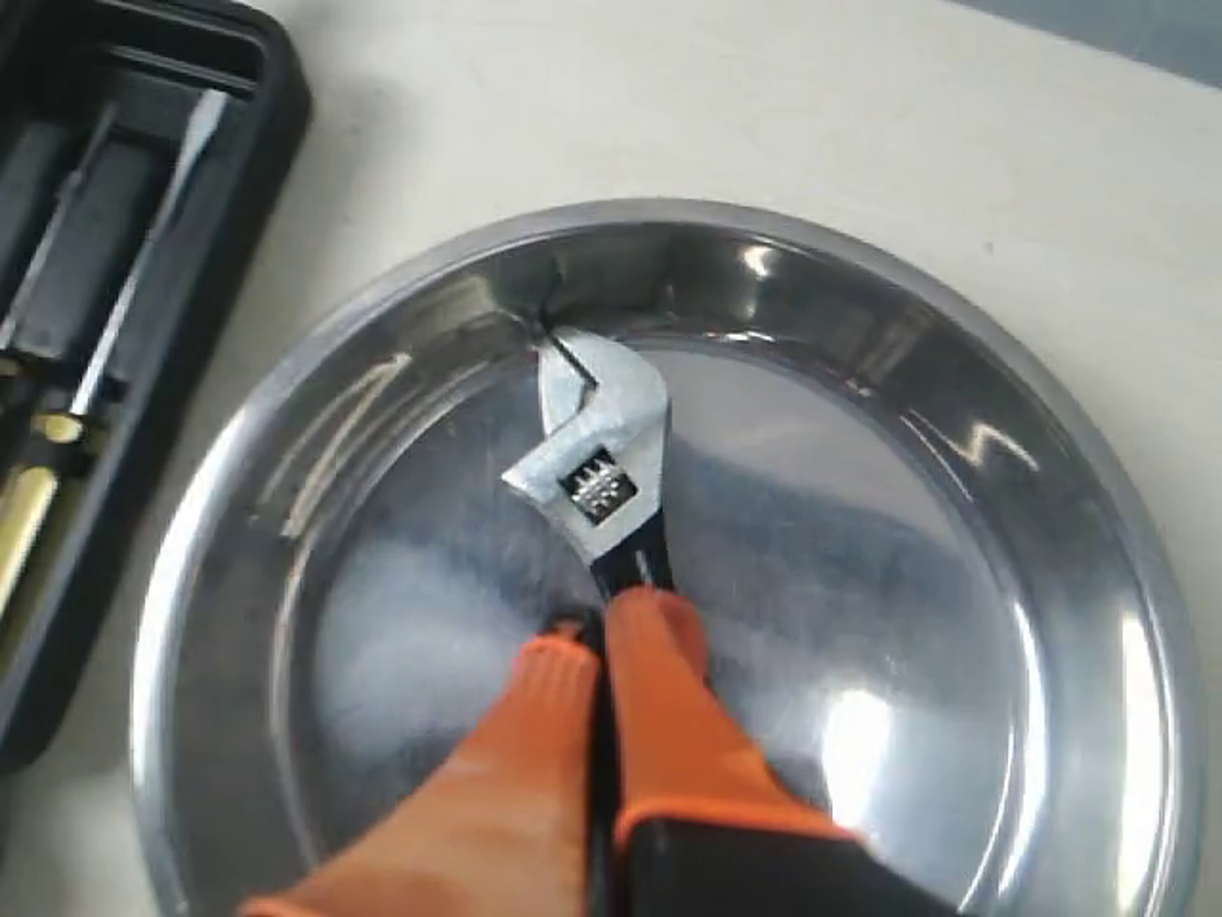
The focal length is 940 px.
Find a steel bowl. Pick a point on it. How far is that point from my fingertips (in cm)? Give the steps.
Where the fingertips would meet: pixel (604, 669), depth ~ 12.0 cm
Steel bowl: pixel (919, 554), depth ~ 24.1 cm
Forward = object depth - fingertip depth = 24.1 - 12.0 = 12.1 cm
Right of the fingertips ~ 8.0 cm
Down from the fingertips ~ 0.3 cm
Total distance = sqrt(forward**2 + right**2 + down**2) = sqrt(12.1**2 + 8.0**2 + 0.3**2) = 14.5 cm
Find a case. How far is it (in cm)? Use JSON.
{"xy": [79, 56], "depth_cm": 27.3}
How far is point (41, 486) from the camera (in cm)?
24.2
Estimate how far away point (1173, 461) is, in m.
0.25
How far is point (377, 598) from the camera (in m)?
0.25
